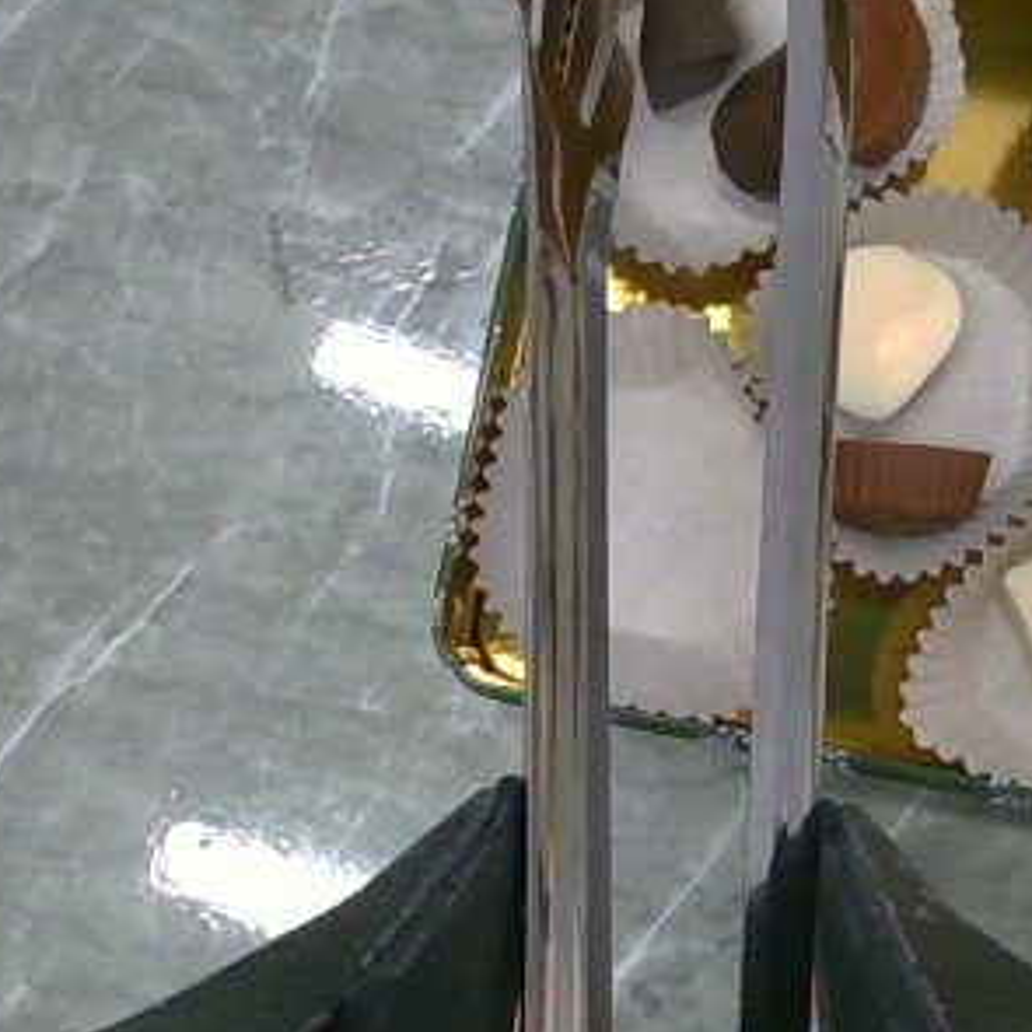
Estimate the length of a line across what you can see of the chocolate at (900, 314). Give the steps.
Physical span ~ 3.3 cm
Edge pixels: (896, 412), (904, 251)
Apparent span = sqrt((904 - 896)**2 + (412 - 251)**2) = 161 px
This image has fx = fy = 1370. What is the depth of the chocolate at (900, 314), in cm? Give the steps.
Distance = focal length * physical span / apparent span = 1370 * 3.3 / 161 = 28.1 cm
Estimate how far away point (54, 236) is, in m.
0.294
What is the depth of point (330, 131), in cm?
29.6
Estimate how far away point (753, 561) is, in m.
0.292
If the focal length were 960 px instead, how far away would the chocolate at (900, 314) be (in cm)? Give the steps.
Distance = focal length * physical span / apparent span = 960 * 3.3 / 161 = 19.7 cm
